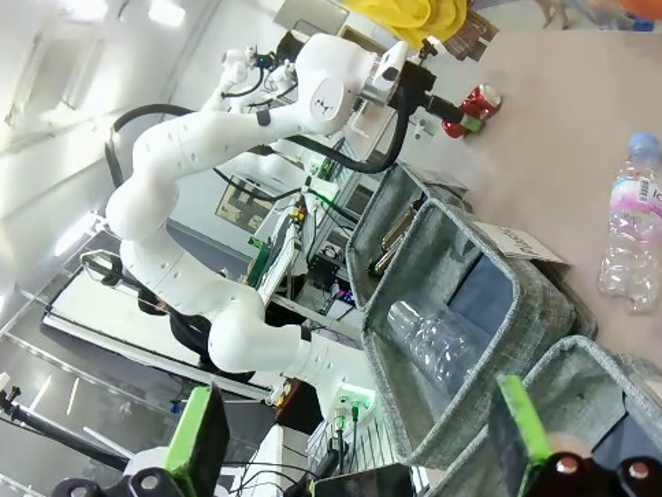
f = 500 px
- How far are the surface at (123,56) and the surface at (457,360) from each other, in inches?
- It's about 160 in.
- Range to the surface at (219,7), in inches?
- Roughly 208 in from the viewpoint.
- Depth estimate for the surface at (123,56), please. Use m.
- Estimated at 3.72 m.
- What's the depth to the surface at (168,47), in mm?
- It's 4537 mm away.
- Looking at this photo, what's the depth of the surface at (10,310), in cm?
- Close to 344 cm.
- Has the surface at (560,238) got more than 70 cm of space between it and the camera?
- no
